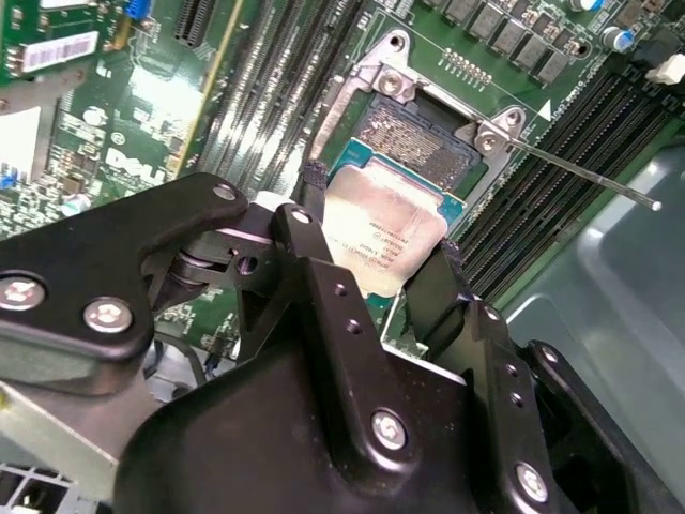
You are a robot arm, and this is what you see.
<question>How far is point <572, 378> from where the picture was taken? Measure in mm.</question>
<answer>Roughly 107 mm from the viewpoint.</answer>
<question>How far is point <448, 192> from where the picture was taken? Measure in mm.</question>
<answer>Roughly 185 mm from the viewpoint.</answer>
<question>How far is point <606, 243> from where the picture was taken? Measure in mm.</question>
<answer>Roughly 187 mm from the viewpoint.</answer>
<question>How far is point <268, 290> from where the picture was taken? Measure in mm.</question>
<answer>Roughly 109 mm from the viewpoint.</answer>
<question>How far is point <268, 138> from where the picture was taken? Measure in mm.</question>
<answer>Roughly 174 mm from the viewpoint.</answer>
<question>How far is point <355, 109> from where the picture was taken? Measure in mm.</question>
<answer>Roughly 169 mm from the viewpoint.</answer>
